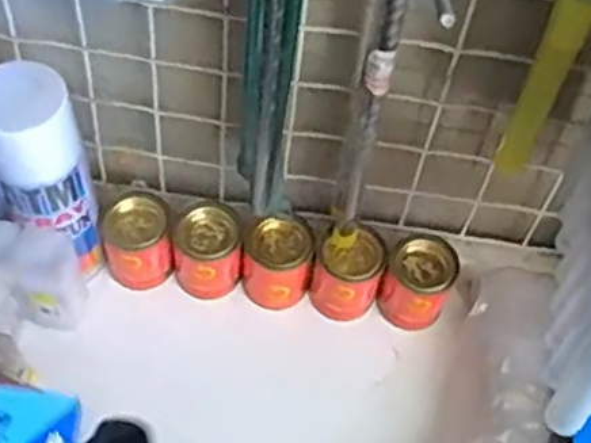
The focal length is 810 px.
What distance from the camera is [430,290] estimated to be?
25.01 inches

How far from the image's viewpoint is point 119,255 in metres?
0.647

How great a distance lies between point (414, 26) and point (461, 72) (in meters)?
0.054

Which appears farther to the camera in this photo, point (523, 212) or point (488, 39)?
point (523, 212)

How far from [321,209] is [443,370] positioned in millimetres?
167

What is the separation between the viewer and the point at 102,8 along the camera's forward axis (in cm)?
55.9

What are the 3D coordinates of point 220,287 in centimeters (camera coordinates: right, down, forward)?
(-6.1, 5.4, 65.8)

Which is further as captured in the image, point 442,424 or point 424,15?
point 442,424

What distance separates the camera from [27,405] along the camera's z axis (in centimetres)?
32.4

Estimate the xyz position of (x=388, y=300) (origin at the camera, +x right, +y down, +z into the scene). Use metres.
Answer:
(0.076, 0.064, 0.660)

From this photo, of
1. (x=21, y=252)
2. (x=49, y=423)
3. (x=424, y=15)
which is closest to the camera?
(x=49, y=423)

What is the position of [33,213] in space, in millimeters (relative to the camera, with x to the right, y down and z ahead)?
(-186, -6, 577)

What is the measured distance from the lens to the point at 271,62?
0.487 meters

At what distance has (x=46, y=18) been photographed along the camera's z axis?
0.568 metres

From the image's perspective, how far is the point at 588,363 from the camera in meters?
0.423

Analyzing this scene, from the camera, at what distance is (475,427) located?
60.8 centimetres

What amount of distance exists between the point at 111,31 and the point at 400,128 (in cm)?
22.5

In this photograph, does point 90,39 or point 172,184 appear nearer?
point 90,39

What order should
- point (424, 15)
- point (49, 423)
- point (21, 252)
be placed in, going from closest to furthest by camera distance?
point (49, 423), point (424, 15), point (21, 252)

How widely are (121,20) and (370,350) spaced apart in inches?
12.80

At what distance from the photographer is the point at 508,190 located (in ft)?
2.168

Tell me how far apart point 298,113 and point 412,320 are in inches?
7.74

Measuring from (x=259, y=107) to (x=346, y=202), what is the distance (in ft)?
0.402
